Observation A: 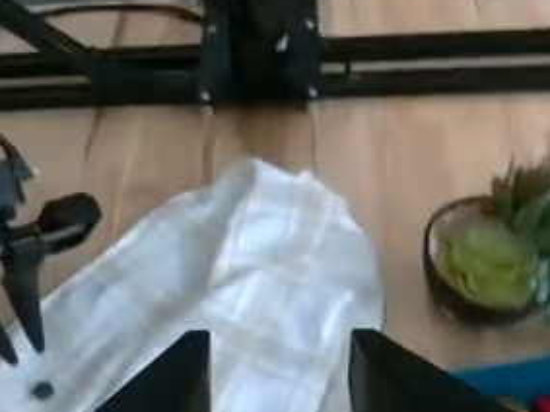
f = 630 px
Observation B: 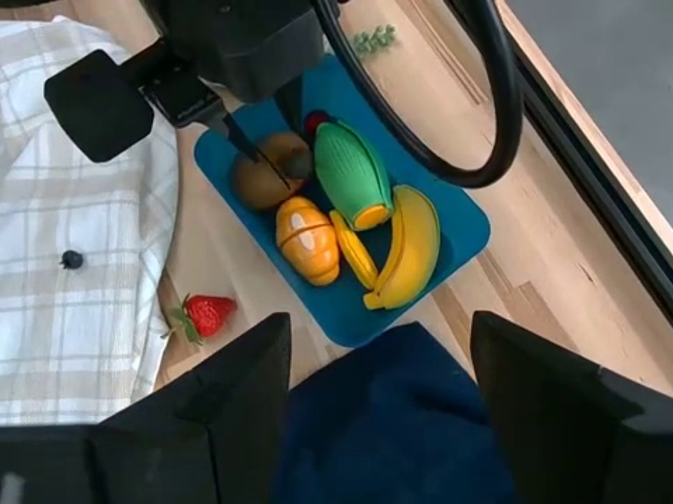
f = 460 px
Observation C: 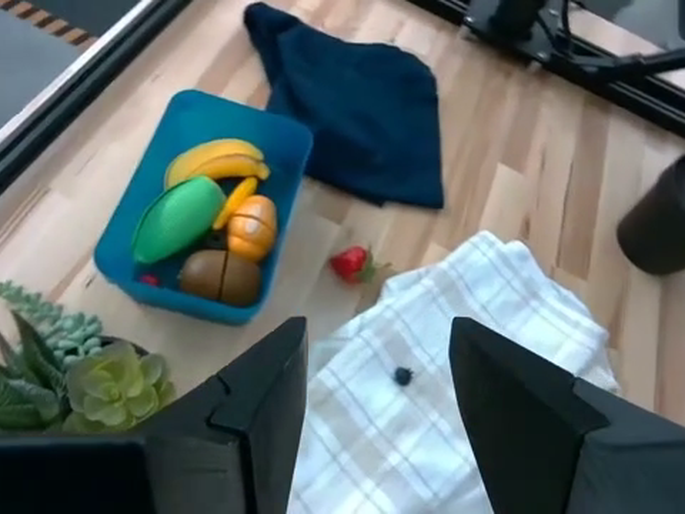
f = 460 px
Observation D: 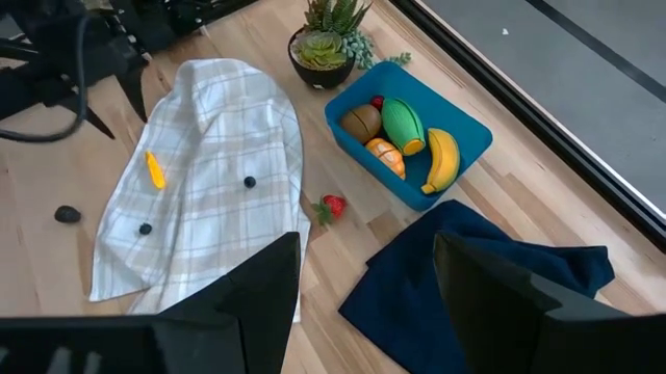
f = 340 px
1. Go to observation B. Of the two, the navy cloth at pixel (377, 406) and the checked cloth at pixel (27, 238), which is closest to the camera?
Pretty sure it's the navy cloth.
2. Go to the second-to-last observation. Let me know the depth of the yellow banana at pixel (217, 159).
Maybe 42 centimeters.
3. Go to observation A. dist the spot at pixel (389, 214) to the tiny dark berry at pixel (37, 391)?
Close to 33 centimeters.
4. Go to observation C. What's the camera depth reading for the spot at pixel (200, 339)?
Depth: 38 centimeters.
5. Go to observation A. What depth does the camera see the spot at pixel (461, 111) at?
Around 64 centimeters.
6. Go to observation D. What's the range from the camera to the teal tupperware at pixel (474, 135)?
Looks like 43 centimeters.
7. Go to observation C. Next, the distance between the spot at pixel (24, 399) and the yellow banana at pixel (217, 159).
24 centimeters or so.
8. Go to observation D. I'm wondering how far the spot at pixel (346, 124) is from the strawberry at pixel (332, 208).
Best guess: 12 centimeters.
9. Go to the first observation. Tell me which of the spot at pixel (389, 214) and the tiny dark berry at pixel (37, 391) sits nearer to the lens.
Pretty sure it's the tiny dark berry at pixel (37, 391).
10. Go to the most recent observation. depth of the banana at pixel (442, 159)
Roughly 44 centimeters from the viewpoint.
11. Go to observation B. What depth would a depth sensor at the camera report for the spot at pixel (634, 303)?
Looks like 33 centimeters.
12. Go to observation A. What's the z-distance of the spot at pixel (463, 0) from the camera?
That's 75 centimeters.
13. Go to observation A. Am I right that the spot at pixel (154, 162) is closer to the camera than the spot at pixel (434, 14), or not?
yes
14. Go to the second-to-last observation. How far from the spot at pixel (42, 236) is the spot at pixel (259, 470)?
They're about 41 centimeters apart.
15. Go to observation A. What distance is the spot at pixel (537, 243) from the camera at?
Maybe 45 centimeters.
